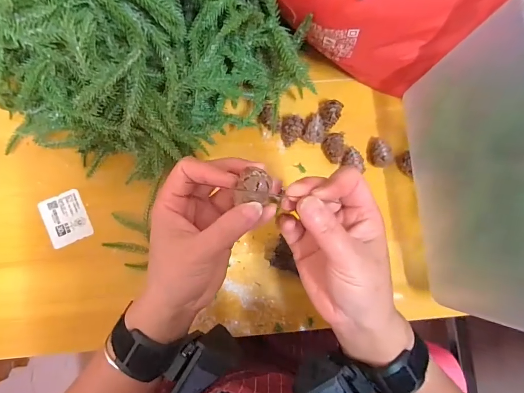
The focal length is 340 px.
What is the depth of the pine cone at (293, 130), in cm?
39.6
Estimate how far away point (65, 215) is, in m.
0.391
